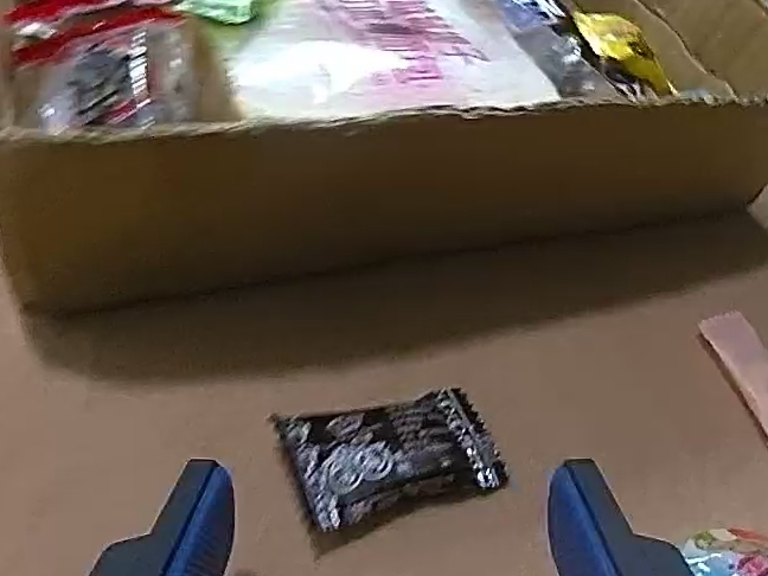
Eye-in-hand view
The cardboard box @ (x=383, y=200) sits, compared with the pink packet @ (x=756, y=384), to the left in the photo.
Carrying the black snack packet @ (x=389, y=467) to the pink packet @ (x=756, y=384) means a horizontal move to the right in the frame.
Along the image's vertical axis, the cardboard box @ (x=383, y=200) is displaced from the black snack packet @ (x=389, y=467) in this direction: up.
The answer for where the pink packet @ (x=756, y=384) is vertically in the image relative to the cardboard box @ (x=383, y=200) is down.
